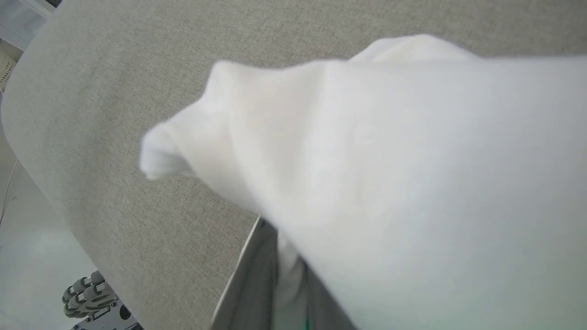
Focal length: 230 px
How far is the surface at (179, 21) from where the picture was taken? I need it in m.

The surface at (179, 21) appears at a camera distance of 0.170 m.

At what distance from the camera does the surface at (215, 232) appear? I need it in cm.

Seen from the camera, the surface at (215, 232) lies at a depth of 13.7 cm.

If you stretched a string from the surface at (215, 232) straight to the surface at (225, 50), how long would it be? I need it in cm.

As the crow flies, the surface at (215, 232) to the surface at (225, 50) is 11.8 cm.

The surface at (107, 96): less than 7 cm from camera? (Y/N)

N

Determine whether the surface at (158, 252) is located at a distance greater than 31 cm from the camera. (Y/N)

N

